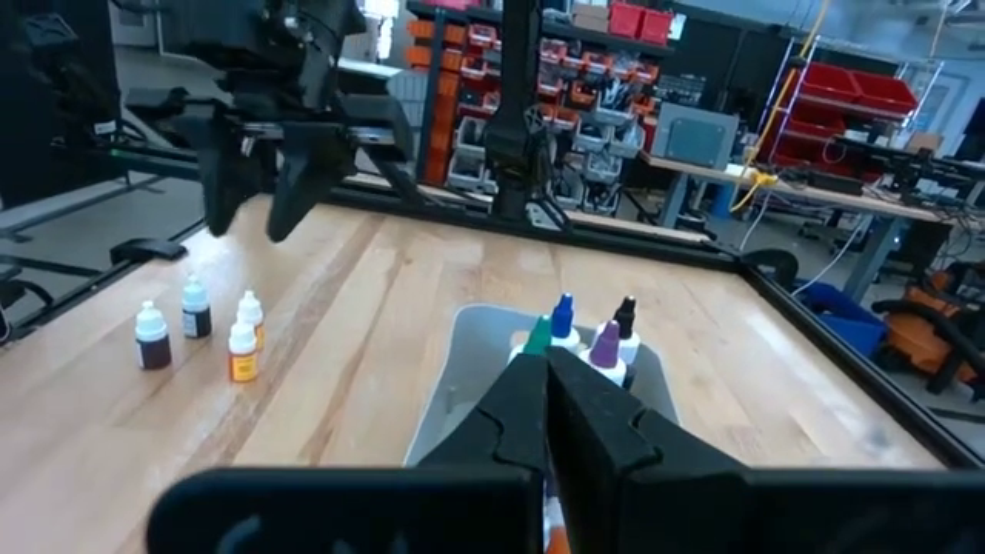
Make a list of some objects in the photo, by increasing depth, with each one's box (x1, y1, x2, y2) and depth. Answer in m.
1. bottle with purple cap: [580, 320, 626, 388], 0.284 m
2. bottle with black cap: [593, 295, 642, 366], 0.301 m
3. small white-capped bottle: [135, 300, 172, 369], 0.333 m
4. small white-capped bottle: [228, 317, 259, 383], 0.341 m
5. gray plastic bin: [405, 305, 677, 465], 0.353 m
6. small white-capped bottle: [237, 289, 265, 351], 0.369 m
7. bottle with blue cap: [182, 274, 212, 339], 0.374 m
8. red plastic bin: [639, 9, 674, 45], 2.036 m
9. orange storage bin: [569, 82, 596, 109], 2.131 m
10. orange storage bin: [439, 72, 459, 97], 2.333 m
11. orange storage bin: [408, 20, 466, 45], 2.384 m
12. blue plastic bin: [802, 283, 886, 357], 2.393 m
13. orange storage bin: [406, 46, 462, 72], 2.431 m
14. red plastic bin: [790, 63, 860, 103], 3.663 m
15. red plastic bin: [786, 105, 846, 138], 3.676 m
16. red plastic bin: [851, 71, 919, 115], 3.698 m

